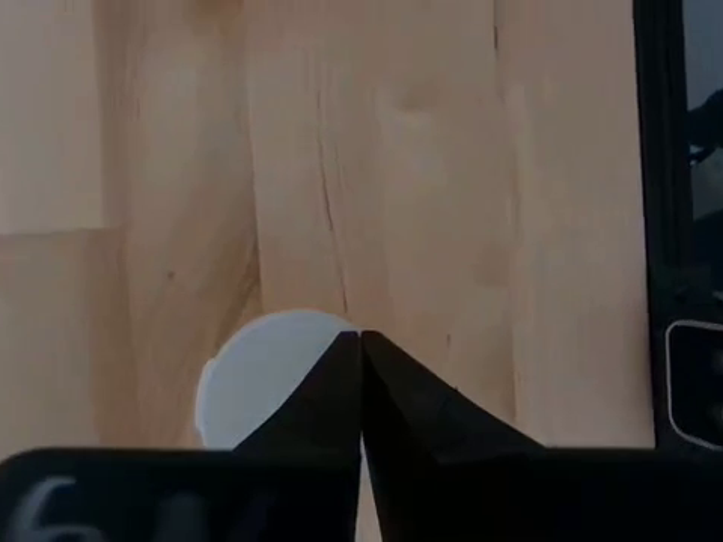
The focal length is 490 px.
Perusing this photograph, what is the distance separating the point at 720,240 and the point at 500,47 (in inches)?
4.55

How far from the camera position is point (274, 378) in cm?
10.0

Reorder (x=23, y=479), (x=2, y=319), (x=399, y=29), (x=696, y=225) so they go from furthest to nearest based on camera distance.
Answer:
(x=696, y=225) > (x=399, y=29) > (x=2, y=319) > (x=23, y=479)

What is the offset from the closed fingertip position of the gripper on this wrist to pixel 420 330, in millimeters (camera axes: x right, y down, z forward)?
(21, 2, 75)

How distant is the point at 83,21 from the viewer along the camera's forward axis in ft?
0.53

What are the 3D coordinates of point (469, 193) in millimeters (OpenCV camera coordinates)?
(40, -29, 188)

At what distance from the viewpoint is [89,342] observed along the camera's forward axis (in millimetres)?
162

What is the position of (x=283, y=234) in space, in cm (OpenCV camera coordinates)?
(-2.8, -1.3, 17.4)

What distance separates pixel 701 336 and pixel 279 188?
0.16 m

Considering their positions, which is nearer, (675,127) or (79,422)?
(79,422)

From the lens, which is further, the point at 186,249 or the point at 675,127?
the point at 675,127

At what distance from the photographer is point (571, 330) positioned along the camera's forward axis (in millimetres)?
196

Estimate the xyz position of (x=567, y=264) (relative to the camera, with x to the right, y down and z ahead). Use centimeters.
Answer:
(7.9, -0.3, 19.6)

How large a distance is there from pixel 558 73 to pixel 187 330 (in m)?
0.17

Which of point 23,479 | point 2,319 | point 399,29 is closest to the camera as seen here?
point 23,479

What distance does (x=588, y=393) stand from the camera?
198 mm

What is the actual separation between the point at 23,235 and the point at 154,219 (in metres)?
0.04

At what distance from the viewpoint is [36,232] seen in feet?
0.52

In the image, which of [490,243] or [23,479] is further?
[490,243]

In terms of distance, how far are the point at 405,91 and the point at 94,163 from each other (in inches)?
4.52

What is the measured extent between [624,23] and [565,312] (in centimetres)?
11.6

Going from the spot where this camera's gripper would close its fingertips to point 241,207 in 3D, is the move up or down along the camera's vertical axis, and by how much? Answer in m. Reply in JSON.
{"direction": "up", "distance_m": 0.043}

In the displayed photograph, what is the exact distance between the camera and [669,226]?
20.2 centimetres

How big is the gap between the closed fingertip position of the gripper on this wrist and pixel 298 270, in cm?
7.3

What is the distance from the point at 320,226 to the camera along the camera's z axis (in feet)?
0.58

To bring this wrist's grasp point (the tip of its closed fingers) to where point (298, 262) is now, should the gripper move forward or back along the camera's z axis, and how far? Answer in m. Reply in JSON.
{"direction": "forward", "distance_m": 0.066}

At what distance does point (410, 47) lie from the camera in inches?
7.20
